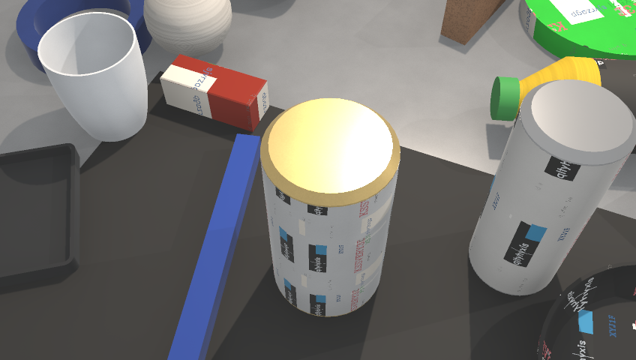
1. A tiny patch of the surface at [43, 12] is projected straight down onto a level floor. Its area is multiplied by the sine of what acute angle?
0 degrees
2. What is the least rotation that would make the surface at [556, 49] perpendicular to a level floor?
10 degrees
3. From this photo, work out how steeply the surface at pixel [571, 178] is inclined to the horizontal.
90 degrees
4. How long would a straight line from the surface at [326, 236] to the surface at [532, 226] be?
0.107 m
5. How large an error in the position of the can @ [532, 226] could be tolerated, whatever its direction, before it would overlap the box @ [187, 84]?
0.172 m
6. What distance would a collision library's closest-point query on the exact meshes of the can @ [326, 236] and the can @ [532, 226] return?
0.055 m
